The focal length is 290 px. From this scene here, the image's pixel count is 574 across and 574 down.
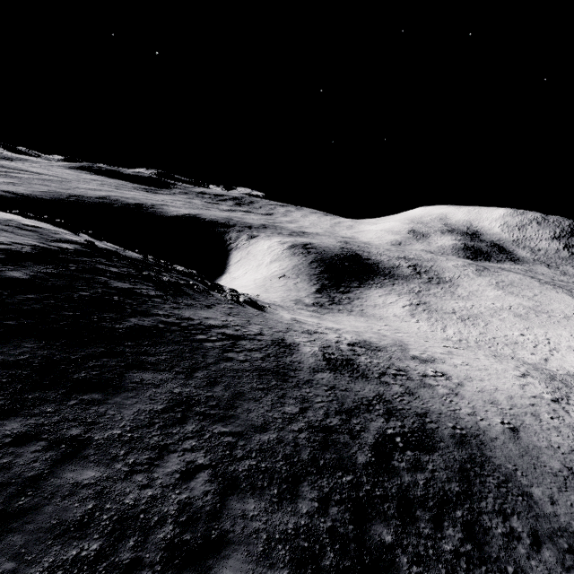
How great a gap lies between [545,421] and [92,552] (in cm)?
2451

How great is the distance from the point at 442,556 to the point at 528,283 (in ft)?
312

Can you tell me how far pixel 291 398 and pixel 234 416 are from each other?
3.24 meters

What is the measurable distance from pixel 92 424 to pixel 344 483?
816cm

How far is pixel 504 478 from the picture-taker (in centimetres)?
1277

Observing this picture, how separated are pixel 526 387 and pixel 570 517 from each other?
14539 mm

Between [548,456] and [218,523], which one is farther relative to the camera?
[548,456]

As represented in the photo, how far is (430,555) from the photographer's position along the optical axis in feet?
27.6

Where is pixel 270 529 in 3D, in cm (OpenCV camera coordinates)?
(-43, 632, 747)

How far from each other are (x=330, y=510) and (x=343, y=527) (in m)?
0.53

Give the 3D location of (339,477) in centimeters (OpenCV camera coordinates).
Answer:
(181, 658, 991)

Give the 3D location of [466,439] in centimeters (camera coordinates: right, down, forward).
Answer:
(921, 783, 1470)

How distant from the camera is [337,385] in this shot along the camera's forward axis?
624 inches

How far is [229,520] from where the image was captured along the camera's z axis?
7293mm

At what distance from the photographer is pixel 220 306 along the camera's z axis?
70.8 ft

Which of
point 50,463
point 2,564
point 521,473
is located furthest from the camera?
point 521,473

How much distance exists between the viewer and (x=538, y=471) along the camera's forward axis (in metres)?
13.9

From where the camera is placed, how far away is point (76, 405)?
8.63m

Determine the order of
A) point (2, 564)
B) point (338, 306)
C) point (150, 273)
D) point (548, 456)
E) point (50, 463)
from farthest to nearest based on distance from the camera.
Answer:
point (338, 306)
point (150, 273)
point (548, 456)
point (50, 463)
point (2, 564)

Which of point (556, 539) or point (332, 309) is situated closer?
point (556, 539)

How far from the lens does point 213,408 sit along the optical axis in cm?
1072

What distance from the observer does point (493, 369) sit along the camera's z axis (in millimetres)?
26719

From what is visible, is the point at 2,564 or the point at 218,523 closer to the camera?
the point at 2,564
